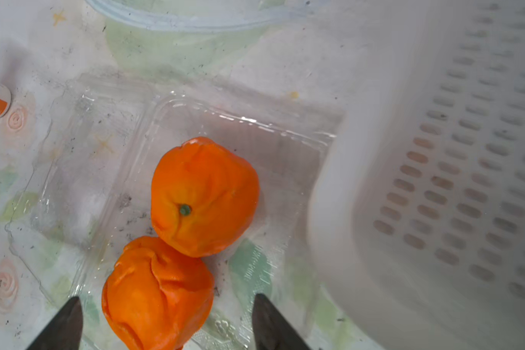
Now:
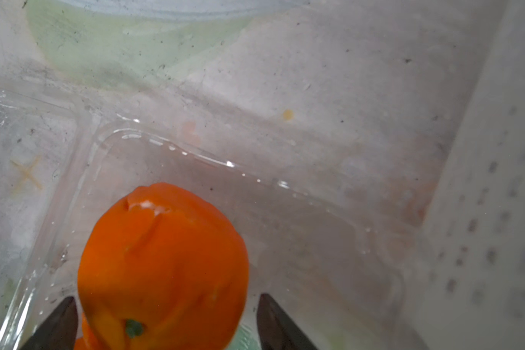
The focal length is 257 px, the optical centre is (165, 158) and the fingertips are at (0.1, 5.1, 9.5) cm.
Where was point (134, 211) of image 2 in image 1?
[186, 145]
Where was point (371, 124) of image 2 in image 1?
[358, 99]
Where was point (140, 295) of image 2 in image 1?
[189, 188]
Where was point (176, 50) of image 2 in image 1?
[211, 53]
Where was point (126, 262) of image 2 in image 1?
[181, 170]
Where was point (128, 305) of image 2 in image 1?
[181, 195]
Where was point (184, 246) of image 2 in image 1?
[214, 160]
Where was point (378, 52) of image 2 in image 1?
[366, 46]
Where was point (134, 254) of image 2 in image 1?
[186, 166]
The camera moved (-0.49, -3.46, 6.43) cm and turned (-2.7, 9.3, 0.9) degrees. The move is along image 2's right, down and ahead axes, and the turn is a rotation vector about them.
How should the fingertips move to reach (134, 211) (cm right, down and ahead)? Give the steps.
Match in image 1: (186, 145)
Lens distortion: small
Corrected for the turn = (186, 145) rotated by (2.7, -9.3, -0.9) degrees = (144, 133)
Disparity in y = 133 − 211 = -78 px
Pixels from centre = 133 − 158 = -25 px
Depth = (focal length × move down − pixels from centre × move ahead) / disparity = (257 × (-3.46) − (-25) × 6.43) / (-78) = (-889.22 − (-160.75)) / (-78) = -728.47 / (-78) = 9.3 cm
Right of the camera = (x − centre x) × depth / focal length = (134 − 165) × 9.3 / 257 = -1.1 cm
Down from the camera = (y − centre y) × depth / focal length = (211 − 158) × 9.3 / 257 = 1.9 cm
From the fingertips = (right, down, depth) − fingertips = (-1.1, 1.9, 9.3) − (0.1, 5.1, 9.5) = (-1.2, -3.2, -0.2) cm
Between the fingers? no
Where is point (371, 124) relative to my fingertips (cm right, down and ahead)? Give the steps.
Match in image 1: (358, 99)
Lens distortion: small
Corrected for the turn = (358, 99) rotated by (2.7, -9.3, -0.9) degrees = (300, 90)
Disparity in x = 300 − 371 = -71 px
Pixels from centre = 300 − 165 = 135 px
Depth = (focal length × move right − pixels from centre × move ahead) / disparity = (257 × (-0.49) − 135 × 6.43) / (-71) = (-125.93 − 868.05) / (-71) = -993.98 / (-71) = 14.0 cm
Right of the camera = (x − centre x) × depth / focal length = (371 − 165) × 14.0 / 257 = 11.2 cm
Down from the camera = (y − centre y) × depth / focal length = (124 − 158) × 14.0 / 257 = -1.9 cm
From the fingertips = (right, down, depth) − fingertips = (11.2, -1.9, 14.0) − (0.1, 5.1, 9.5) = (11.1, -7.0, 4.5) cm
Between the fingers? no
